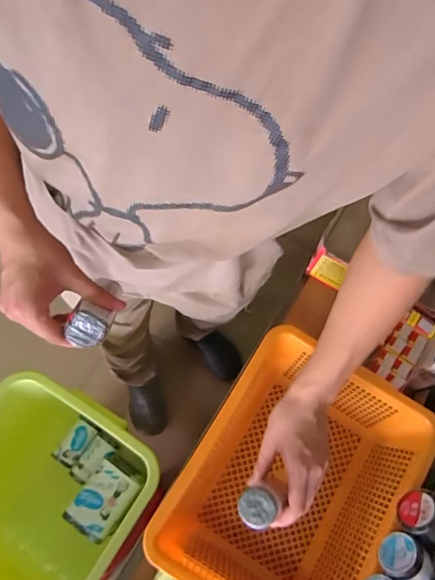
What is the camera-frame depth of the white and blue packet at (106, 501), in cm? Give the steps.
Opposite edges: (124, 471), (79, 533)
Real size parallel to the image plane ≈ 16.7 cm
Size in the image = √((124 − 79)² + (533 − 471)²) = 77 px
Focal length ≈ 420 px
Distance = focal length × real size / size in the image = 420 × 16.7 / 77 = 91.1 cm
